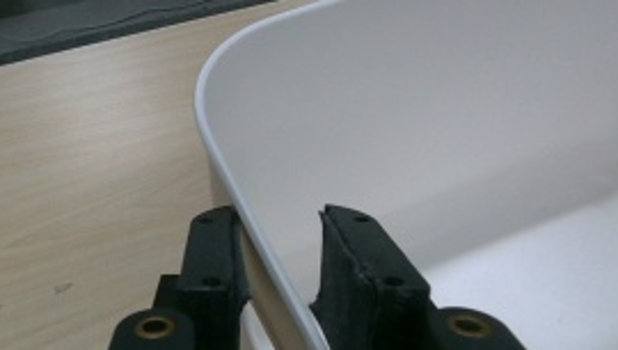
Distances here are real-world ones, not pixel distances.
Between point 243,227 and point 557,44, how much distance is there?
184 mm

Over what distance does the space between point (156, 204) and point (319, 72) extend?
14.3cm

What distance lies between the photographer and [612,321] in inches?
9.94

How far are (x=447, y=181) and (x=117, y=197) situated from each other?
177 mm

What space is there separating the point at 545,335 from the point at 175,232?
0.190m

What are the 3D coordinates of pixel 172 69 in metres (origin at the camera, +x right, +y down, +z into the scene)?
(-0.099, -0.076, 0.357)

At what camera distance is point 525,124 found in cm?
24.8

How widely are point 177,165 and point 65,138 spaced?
7.8 centimetres

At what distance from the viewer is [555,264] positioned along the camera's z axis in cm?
27.1

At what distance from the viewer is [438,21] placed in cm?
19.1

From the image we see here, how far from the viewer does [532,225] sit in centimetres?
28.4

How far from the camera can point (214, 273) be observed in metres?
0.078

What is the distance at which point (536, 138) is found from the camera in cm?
25.8

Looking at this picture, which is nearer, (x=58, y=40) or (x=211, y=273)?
(x=211, y=273)

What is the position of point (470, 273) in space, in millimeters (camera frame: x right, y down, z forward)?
(80, 50, 261)

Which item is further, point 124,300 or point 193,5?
point 193,5

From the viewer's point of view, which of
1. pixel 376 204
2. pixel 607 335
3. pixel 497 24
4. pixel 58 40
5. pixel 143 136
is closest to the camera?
pixel 497 24

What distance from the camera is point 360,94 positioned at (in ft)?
0.626

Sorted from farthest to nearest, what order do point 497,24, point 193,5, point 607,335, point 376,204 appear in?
point 193,5 → point 607,335 → point 376,204 → point 497,24

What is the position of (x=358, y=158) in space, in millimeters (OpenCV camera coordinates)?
(19, -6, 206)

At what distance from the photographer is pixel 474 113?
8.95 inches

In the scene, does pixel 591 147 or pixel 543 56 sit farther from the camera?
pixel 591 147

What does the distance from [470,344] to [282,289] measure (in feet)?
0.110
